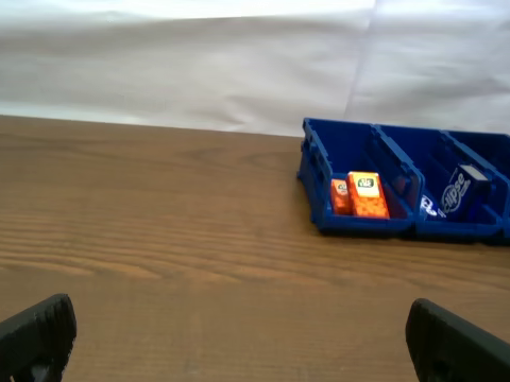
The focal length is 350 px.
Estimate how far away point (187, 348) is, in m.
0.259
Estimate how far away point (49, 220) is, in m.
0.369
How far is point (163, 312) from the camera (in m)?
0.284
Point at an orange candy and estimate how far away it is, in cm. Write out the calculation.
Location: (367, 196)
Endpoints: (361, 172), (372, 217)
Apparent span = sqrt((372 - 361)^2 + (217 - 172)^2) = 46 px
Physical span ≈ 5.5 cm
Depth = focal length * physical span / apparent span = 350 * 5.5 / 46 = 41.8 cm
